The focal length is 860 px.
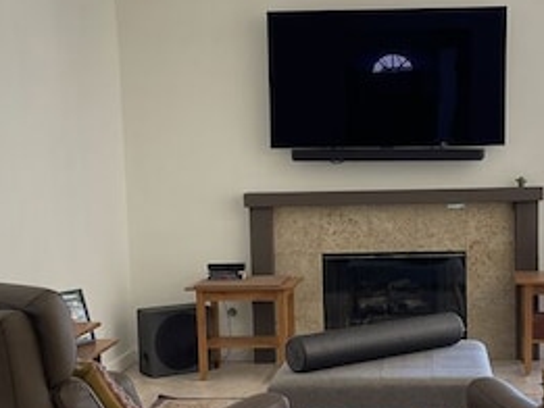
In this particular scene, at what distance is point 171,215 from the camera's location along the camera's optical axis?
5.94 metres

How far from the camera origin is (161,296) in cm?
597

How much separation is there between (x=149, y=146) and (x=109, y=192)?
0.51 m

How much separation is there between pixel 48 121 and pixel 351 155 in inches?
77.6

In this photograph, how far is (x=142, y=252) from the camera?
597 centimetres

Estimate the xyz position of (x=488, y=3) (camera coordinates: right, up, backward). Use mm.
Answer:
(1418, 1306, -5612)

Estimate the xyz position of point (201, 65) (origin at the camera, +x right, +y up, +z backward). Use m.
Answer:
(-0.46, 0.92, -5.88)

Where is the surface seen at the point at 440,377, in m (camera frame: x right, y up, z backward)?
(0.71, -0.73, -3.52)

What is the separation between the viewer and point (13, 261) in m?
4.11

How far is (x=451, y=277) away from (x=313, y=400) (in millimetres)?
2414

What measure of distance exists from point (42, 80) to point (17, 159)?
552 millimetres

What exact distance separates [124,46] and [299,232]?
1700 mm

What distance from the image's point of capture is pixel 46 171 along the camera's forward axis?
4.59 meters

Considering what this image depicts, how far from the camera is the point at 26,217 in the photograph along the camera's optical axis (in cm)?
429

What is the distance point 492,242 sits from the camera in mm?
5658

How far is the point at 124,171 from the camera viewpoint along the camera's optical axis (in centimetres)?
593

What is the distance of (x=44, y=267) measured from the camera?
449 centimetres

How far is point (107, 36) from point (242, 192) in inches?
52.1
